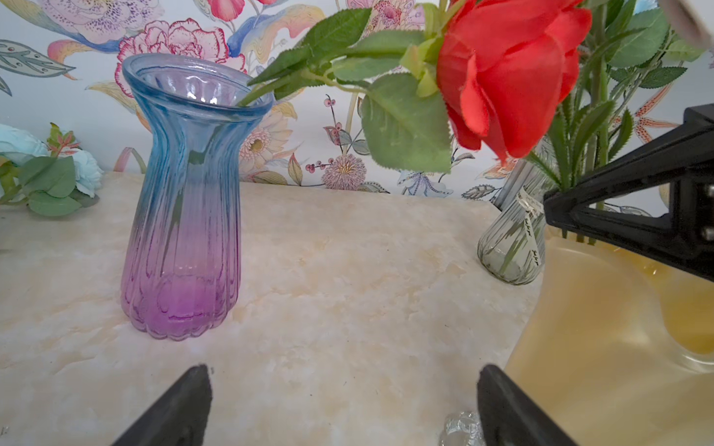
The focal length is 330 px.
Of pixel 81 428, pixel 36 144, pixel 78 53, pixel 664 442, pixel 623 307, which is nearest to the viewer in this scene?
pixel 623 307

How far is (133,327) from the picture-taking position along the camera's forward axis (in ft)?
0.99

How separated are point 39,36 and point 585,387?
584 mm

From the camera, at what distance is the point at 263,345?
333 millimetres

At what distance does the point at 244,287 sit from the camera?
1.236 ft

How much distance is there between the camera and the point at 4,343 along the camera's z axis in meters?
0.26

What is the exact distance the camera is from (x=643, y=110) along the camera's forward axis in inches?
24.99

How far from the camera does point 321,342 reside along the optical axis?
35.8 cm

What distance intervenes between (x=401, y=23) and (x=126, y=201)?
1.535 ft

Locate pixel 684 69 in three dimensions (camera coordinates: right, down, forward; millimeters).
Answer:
(455, -202, 463)

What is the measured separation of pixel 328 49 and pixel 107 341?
29.5cm

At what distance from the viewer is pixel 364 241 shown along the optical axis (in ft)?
1.72

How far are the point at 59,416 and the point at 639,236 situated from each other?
380mm

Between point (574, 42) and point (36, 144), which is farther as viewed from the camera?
point (36, 144)

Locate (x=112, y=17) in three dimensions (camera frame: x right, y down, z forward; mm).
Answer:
(-289, -228, 363)

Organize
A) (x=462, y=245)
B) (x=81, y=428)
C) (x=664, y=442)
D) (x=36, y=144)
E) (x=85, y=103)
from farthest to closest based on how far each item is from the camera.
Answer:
(x=462, y=245)
(x=85, y=103)
(x=36, y=144)
(x=81, y=428)
(x=664, y=442)

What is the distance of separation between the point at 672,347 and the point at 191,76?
1.078ft

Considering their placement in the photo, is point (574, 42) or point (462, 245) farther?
point (462, 245)

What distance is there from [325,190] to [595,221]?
46.8 cm

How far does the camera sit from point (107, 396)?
256 mm

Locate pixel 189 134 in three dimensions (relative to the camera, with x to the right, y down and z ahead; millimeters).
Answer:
(-111, -56, 211)

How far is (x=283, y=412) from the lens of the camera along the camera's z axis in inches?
11.52

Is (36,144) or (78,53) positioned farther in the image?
(78,53)
